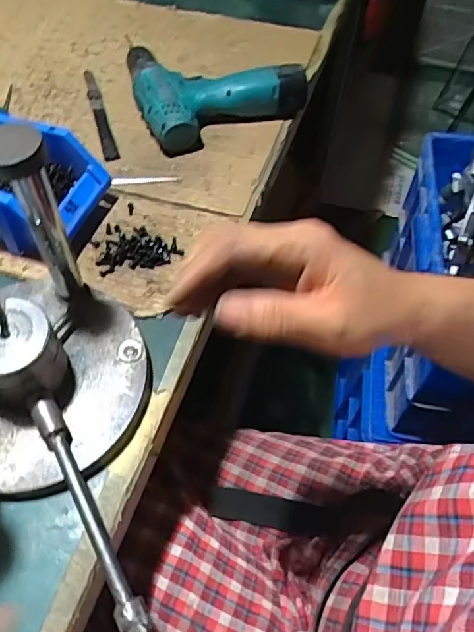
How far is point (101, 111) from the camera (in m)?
0.61
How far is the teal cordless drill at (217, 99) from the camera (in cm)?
64.3
